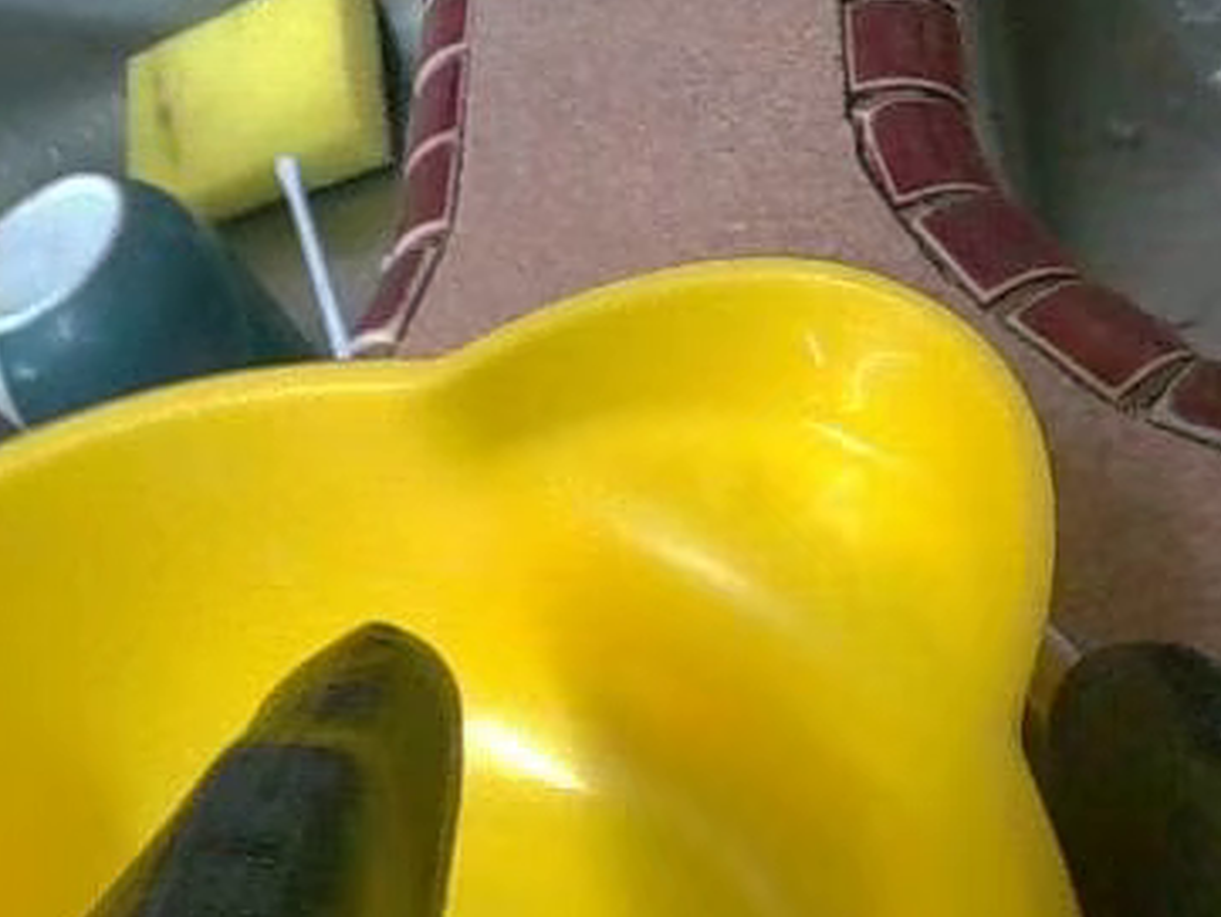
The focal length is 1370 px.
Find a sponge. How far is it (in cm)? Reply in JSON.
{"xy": [275, 79], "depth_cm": 45.6}
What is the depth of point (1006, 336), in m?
0.165
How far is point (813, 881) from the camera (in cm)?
12.0
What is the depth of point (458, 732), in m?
0.110
